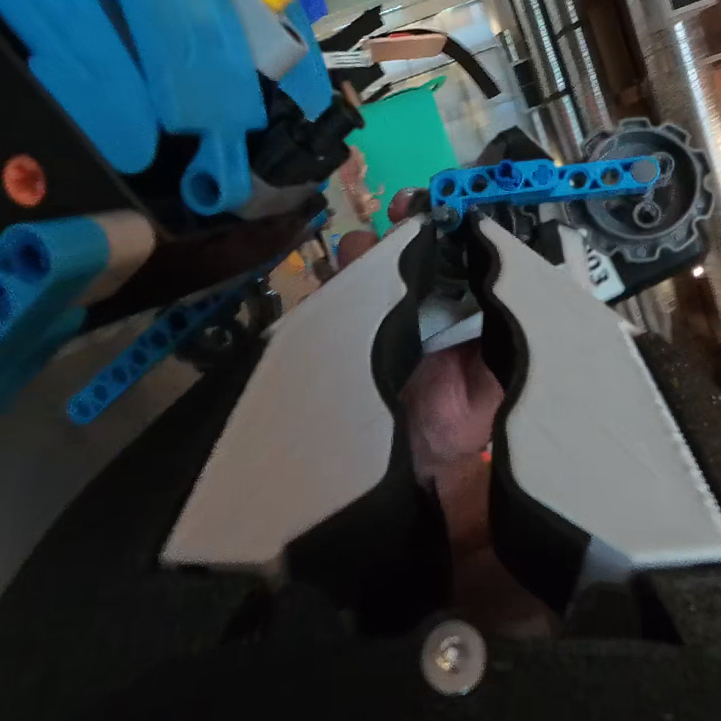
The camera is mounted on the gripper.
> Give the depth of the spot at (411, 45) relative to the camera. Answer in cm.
Close to 158.5 cm.
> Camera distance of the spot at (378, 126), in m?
The camera is 1.421 m from the spot at (378, 126).
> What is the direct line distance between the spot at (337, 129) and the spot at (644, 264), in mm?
About 209 mm, straight-line.
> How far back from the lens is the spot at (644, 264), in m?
Maybe 0.262 m.
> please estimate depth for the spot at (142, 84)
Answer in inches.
Somewhere near 3.4 in.
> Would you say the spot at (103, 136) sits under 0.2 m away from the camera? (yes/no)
yes
